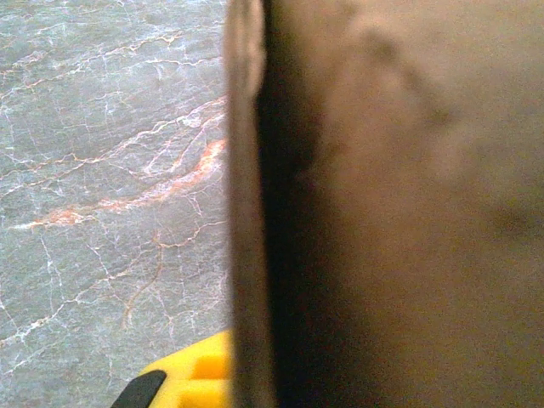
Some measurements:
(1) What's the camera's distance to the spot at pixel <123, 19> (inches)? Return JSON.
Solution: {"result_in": 8.8}
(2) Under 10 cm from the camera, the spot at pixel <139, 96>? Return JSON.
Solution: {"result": false}
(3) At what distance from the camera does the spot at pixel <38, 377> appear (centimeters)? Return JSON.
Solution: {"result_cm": 13.5}
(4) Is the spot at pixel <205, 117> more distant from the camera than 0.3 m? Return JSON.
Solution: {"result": false}
